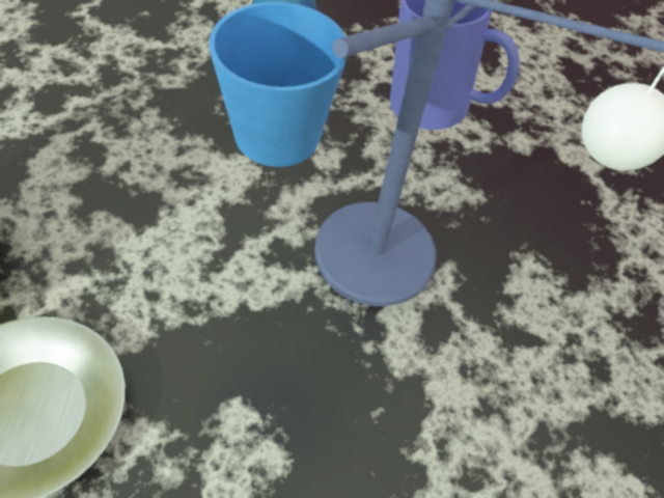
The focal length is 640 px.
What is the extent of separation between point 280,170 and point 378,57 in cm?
25.2

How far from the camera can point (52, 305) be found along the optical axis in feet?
2.065

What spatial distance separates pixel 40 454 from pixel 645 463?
0.537 meters

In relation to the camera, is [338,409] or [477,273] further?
[477,273]

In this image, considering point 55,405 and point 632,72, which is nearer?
point 55,405

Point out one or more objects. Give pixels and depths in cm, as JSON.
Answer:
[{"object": "cup", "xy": [277, 60], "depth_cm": 43.9}, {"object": "ball", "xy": [626, 127], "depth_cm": 38.7}, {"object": "mug", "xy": [452, 65], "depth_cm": 56.0}]

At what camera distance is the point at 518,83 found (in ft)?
2.912

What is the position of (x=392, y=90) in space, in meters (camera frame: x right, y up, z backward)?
(0.059, 0.153, -0.622)

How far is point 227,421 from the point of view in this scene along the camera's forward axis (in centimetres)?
57.9

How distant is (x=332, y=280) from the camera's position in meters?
0.661

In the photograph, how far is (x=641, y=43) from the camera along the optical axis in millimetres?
371

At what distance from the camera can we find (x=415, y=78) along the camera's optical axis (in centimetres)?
49.1

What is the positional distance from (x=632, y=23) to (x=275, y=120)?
82.9 centimetres

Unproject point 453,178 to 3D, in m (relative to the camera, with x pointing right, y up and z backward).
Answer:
(0.146, 0.084, -0.774)

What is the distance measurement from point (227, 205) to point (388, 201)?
7.96 inches

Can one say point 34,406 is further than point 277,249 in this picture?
No

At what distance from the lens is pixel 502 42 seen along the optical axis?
1.803 feet

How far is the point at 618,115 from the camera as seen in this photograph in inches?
15.30
